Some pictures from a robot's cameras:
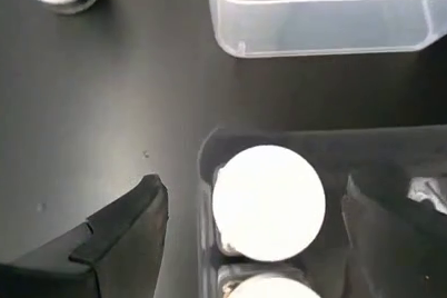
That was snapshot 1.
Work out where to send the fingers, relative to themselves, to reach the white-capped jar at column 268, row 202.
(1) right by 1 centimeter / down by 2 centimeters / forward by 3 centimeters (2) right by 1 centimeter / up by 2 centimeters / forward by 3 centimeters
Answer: 1
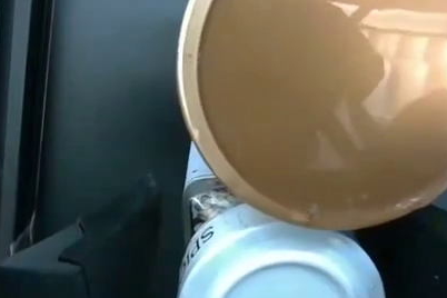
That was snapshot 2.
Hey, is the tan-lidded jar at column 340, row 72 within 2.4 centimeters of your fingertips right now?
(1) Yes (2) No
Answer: 2
